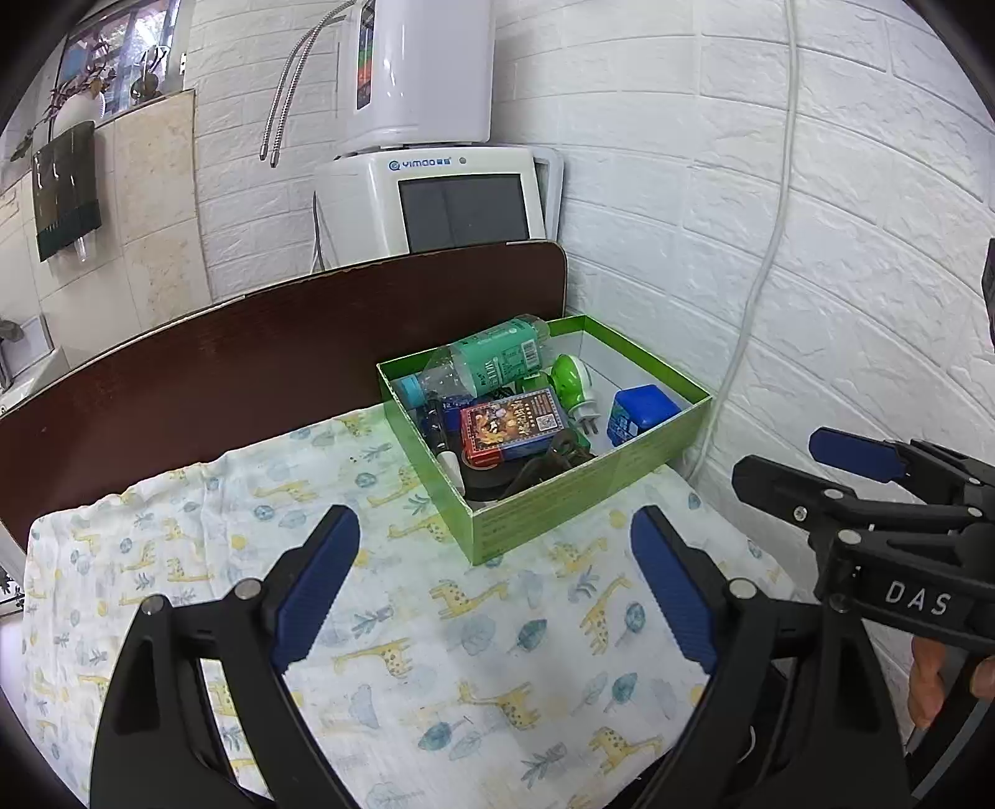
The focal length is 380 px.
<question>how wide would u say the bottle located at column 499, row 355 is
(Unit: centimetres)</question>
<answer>I'd put it at 5.5 cm.</answer>
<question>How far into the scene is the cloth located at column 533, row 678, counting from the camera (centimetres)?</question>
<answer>It's about 19.6 cm away.</answer>
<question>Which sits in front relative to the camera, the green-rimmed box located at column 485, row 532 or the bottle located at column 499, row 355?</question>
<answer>The green-rimmed box is nearer the lens.</answer>
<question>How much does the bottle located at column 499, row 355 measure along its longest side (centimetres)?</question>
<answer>15.5 cm or so.</answer>
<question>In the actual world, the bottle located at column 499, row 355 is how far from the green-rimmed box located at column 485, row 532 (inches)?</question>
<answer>It's about 6.7 in.</answer>
